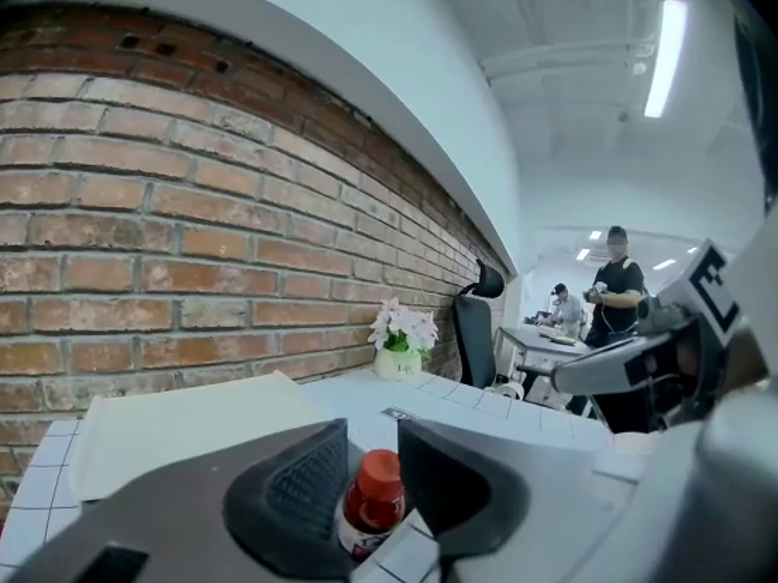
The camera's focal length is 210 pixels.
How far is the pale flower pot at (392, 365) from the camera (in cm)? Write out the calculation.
True size ≈ 12.1 cm
Edge pixels: (374, 364), (420, 364)
Size in pixels = 420 - 374 = 46 px
Distance = focal length * true size / size in pixels = 210 * 12.1 / 46 = 55.2 cm
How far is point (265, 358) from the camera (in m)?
0.389
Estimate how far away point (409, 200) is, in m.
0.665
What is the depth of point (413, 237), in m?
0.711
